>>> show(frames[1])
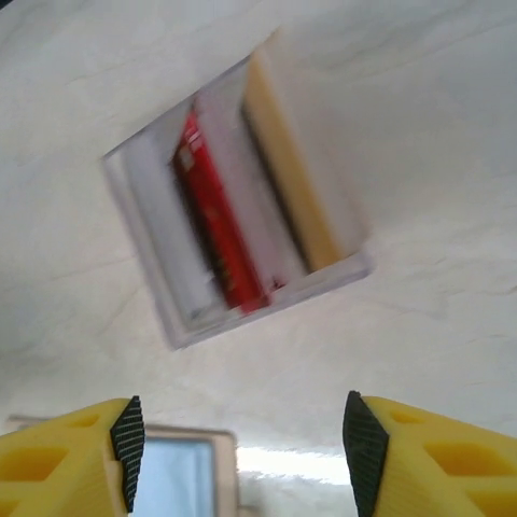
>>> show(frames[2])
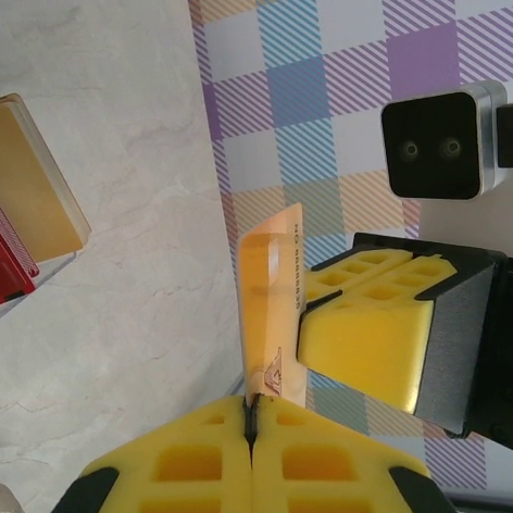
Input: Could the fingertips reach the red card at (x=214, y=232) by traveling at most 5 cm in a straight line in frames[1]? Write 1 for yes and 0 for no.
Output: 0
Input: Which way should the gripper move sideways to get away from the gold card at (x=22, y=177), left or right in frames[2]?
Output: Right.
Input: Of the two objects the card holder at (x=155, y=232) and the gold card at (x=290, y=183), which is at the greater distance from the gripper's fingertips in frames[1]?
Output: The card holder.
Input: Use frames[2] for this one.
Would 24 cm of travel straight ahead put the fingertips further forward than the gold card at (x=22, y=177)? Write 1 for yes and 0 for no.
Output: 1
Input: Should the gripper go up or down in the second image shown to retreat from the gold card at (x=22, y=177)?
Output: Down.
